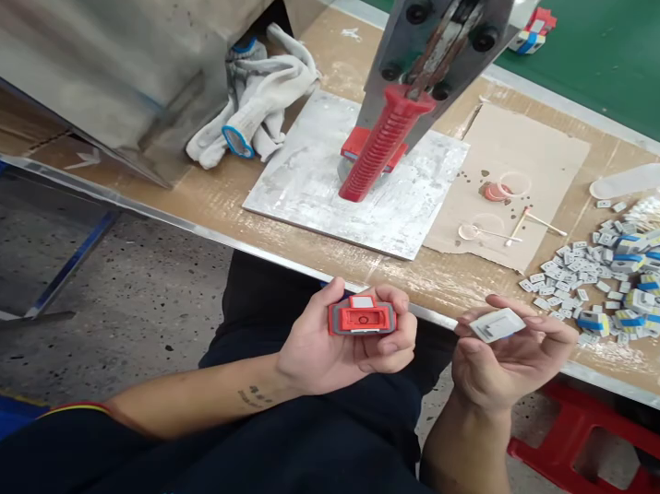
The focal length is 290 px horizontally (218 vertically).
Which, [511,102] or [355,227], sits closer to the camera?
[355,227]

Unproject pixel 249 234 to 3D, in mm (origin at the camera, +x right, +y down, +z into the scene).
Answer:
(-89, -17, 321)

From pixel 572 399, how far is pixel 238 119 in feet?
4.922

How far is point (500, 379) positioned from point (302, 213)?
0.260m

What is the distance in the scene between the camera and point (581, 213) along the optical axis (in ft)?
1.186

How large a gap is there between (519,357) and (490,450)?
134mm

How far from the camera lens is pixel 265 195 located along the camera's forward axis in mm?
311

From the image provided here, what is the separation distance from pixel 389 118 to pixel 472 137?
0.278 metres

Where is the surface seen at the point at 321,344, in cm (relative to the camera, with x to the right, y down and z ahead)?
(-0.6, 9.1, 19.9)

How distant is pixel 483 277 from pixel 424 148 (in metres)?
0.210

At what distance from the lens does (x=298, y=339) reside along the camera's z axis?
20.0 centimetres

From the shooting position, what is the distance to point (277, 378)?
21.6 centimetres

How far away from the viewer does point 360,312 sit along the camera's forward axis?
195 mm

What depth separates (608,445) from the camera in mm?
1131

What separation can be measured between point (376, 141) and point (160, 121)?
0.190 m

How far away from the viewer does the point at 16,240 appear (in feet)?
3.255

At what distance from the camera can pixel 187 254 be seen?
1.035 meters

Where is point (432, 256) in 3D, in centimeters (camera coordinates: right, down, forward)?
(11.8, 1.5, 33.1)

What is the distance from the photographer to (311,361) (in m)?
0.200
